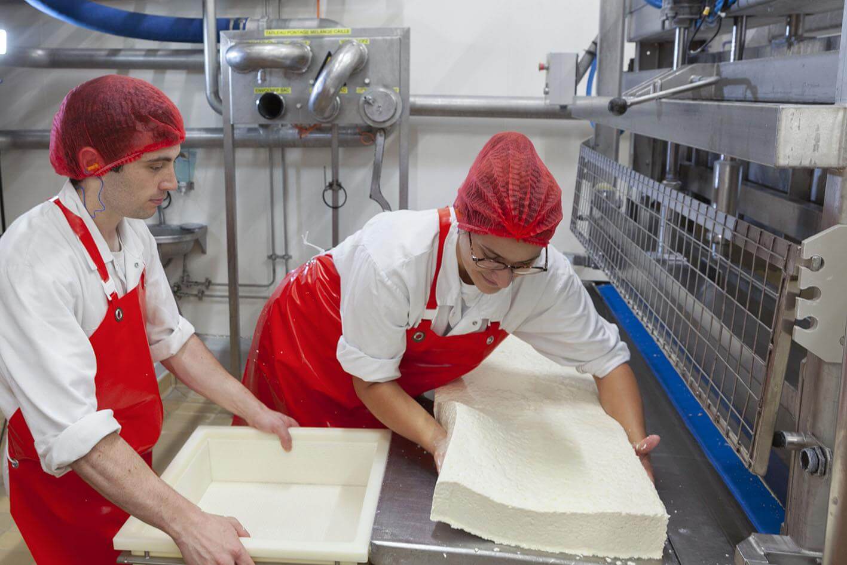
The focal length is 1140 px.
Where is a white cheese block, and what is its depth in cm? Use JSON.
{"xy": [542, 463], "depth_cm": 229.0}
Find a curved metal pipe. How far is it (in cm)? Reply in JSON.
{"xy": [268, 57], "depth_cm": 401.8}
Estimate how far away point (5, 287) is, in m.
2.251
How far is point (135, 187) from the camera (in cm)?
241.4
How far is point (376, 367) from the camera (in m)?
2.455
